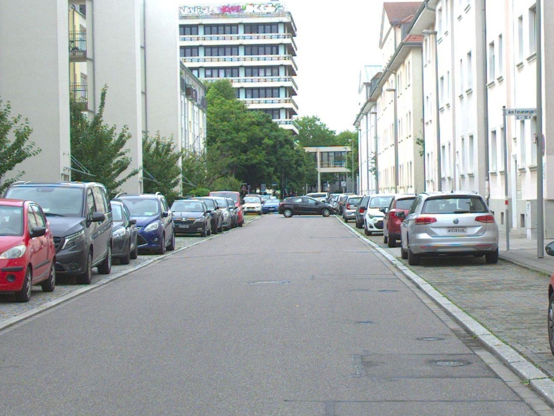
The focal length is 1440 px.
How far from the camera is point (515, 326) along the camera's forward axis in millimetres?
15899

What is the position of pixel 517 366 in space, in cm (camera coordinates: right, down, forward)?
(209, 137, 1253)

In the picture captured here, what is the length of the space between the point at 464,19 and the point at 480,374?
48946 mm

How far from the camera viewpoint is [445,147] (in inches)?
2926

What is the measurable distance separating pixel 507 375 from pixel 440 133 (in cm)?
6519

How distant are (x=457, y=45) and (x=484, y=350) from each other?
163 ft

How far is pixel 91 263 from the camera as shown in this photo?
25.7 m

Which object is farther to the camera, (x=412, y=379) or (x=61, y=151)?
(x=61, y=151)

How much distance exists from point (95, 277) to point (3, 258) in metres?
4.95

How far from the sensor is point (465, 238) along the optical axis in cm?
2795

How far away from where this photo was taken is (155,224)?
38.5 m

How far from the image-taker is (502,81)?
165 ft

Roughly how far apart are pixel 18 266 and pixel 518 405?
12.2 meters

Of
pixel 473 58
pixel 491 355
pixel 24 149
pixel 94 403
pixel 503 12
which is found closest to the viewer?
pixel 94 403

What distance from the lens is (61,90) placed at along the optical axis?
52567mm

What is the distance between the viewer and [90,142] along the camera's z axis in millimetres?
62296

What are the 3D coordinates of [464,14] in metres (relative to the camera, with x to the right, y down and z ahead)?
(7.81, -8.00, 59.84)

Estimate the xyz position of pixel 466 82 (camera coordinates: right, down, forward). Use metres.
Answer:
(7.88, -5.19, 59.84)

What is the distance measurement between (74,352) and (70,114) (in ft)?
126

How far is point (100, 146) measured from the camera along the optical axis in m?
61.8

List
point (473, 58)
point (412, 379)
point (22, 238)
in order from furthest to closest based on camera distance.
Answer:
1. point (473, 58)
2. point (22, 238)
3. point (412, 379)

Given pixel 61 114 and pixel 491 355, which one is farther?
pixel 61 114

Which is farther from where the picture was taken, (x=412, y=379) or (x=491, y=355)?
(x=491, y=355)
